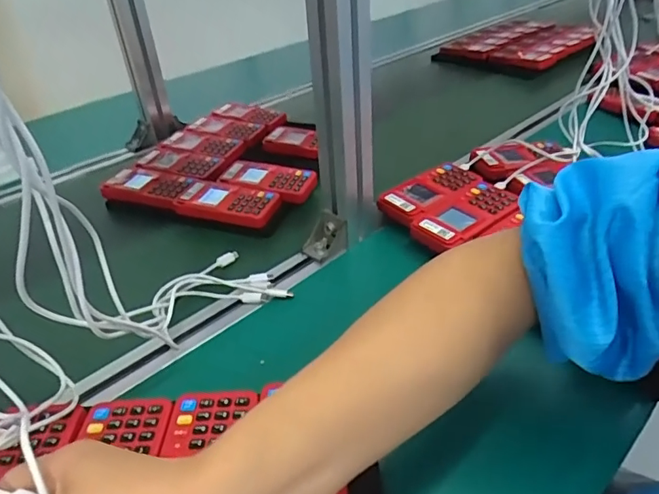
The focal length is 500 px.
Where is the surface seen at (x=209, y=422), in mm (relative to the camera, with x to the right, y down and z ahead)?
(-83, 122, 347)

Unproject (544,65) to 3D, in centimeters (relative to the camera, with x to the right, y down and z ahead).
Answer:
(36.9, -31.0, 85.4)

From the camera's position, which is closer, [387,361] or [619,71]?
[387,361]

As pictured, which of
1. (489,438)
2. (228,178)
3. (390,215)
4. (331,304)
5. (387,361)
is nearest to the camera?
(387,361)

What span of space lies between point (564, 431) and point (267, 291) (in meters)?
0.277

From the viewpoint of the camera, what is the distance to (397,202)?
0.551 metres

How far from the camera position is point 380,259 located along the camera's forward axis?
538 millimetres

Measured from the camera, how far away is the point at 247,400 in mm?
361

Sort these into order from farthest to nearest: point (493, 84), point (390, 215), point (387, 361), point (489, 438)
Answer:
point (493, 84), point (390, 215), point (489, 438), point (387, 361)

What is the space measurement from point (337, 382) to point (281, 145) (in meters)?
0.494

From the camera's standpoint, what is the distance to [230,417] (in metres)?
0.351

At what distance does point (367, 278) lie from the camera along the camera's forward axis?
0.518 metres

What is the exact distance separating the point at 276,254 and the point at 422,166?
2.011 ft

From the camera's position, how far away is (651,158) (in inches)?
10.62

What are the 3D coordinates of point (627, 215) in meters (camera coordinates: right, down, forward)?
(0.152, -0.016, 0.254)

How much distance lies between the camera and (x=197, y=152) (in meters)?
0.688

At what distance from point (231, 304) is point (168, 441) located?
0.166 meters

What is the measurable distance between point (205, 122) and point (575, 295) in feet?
2.111

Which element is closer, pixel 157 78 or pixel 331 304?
pixel 331 304

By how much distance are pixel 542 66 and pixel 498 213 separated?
0.474 metres

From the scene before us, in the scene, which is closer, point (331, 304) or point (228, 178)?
point (331, 304)

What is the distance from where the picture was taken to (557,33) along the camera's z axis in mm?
887

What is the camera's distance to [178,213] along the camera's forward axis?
595 mm
